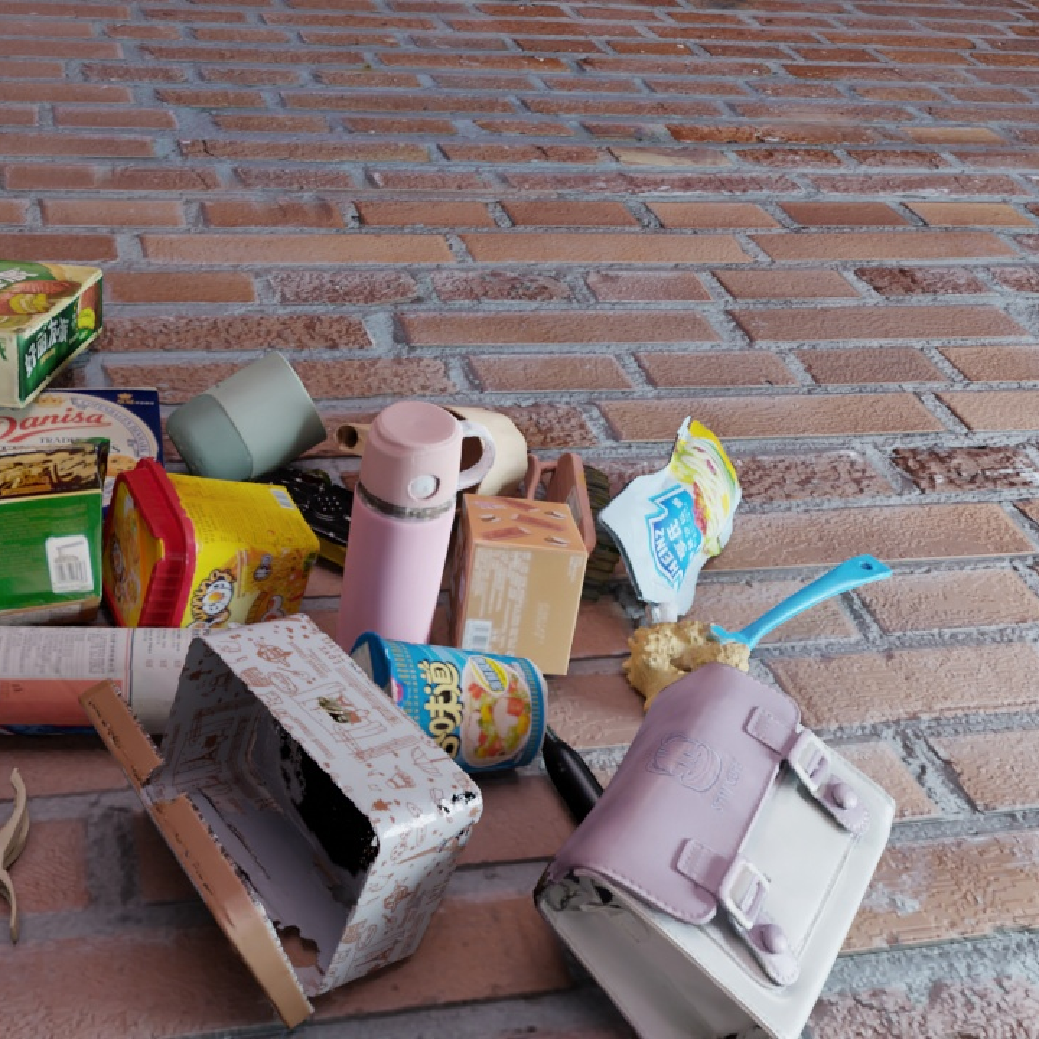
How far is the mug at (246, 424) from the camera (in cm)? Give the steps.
Endpoints: (185, 463), (308, 392)
Actual size ≈ 11.3 cm
Apparent size = √((308 - 185)² + (463 - 392)²) = 142 px
Focal length ≈ 1320 px
Distance = focal length · actual size / apparent size = 1320 · 11.3 / 142 = 105.0 cm
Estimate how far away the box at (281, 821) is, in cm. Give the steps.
Endpoints: (207, 631), (409, 958)
Actual size ≈ 20.6 cm
Apparent size = √((409 - 207)² + (958 - 631)²) = 384 px
Distance = focal length · actual size / apparent size = 1320 · 20.6 / 384 = 70.8 cm
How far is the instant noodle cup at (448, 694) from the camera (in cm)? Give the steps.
Endpoints: (350, 655), (546, 688)
Actual size ≈ 12.5 cm
Apparent size = √((546 - 350)² + (688 - 655)²) = 199 px
Distance = focal length · actual size / apparent size = 1320 · 12.5 / 199 = 82.9 cm
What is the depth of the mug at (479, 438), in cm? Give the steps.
Endpoints: (337, 428), (526, 474)
Actual size ≈ 14.9 cm
Apparent size = √((526 - 337)² + (474 - 428)²) = 195 px
Distance = focal length · actual size / apparent size = 1320 · 14.9 / 195 = 100.9 cm
